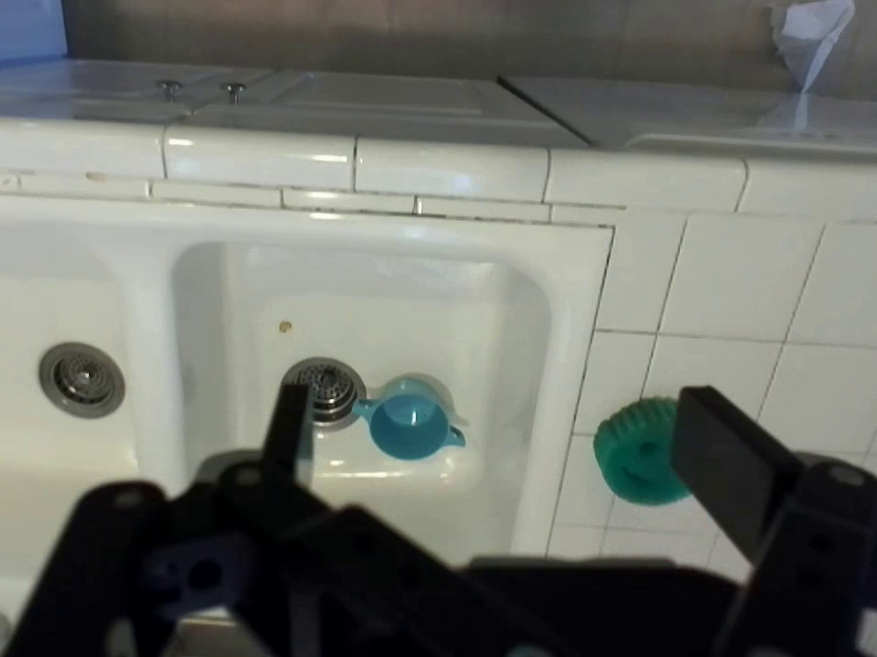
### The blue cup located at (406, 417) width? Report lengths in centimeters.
Probably around 9.5 cm.

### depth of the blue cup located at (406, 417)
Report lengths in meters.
Estimated at 0.845 m.

